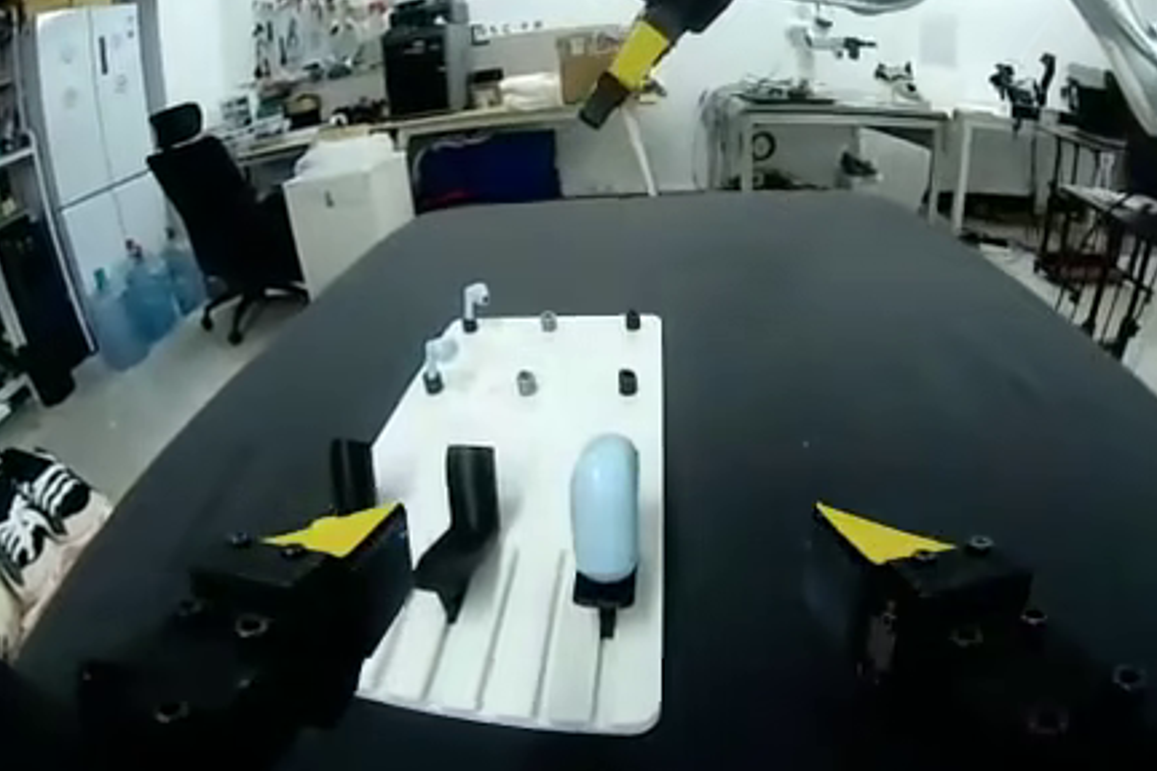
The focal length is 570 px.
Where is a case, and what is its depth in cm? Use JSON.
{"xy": [603, 509], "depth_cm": 17.8}
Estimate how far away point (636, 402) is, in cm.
31.7
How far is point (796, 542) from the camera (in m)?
0.224
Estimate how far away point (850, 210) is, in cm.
67.3
